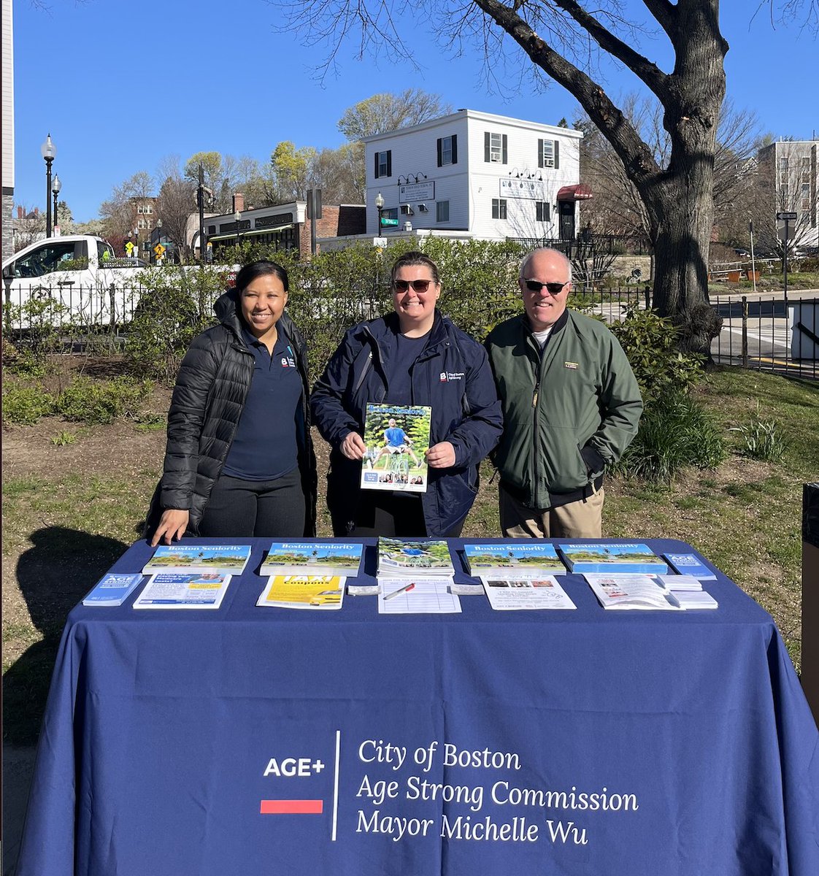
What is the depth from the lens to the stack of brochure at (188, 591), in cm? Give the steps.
Edge pixels: (141, 591), (226, 591)
Real size parallel to the image plane ≈ 29.0 cm
Size in pixels = 226 - 141 = 85 px
Focal length ≈ 830 px
Distance from the camera = focal length · real size / size in pixels = 830 · 29.0 / 85 = 283.2 cm
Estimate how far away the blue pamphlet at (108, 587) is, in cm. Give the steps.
Edge pixels: (82, 604), (142, 575)
Real size parallel to the image plane ≈ 22.8 cm
Size in pixels = √((142 - 82)² + (604 - 575)²) = 67 px
Distance from the camera = focal length · real size / size in pixels = 830 · 22.8 / 67 = 282.4 cm
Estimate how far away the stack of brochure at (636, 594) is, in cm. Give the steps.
Edge pixels: (583, 576), (678, 607)
Real size parallel to the image plane ≈ 34.2 cm
Size in pixels = √((678 - 583)² + (607 - 576)²) = 100 px
Distance from the camera = focal length · real size / size in pixels = 830 · 34.2 / 100 = 283.9 cm
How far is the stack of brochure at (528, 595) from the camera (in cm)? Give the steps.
Edge pixels: (485, 593), (566, 593)
Real size parallel to the image plane ≈ 27.6 cm
Size in pixels = 566 - 485 = 81 px
Distance from the camera = focal length · real size / size in pixels = 830 · 27.6 / 81 = 282.8 cm
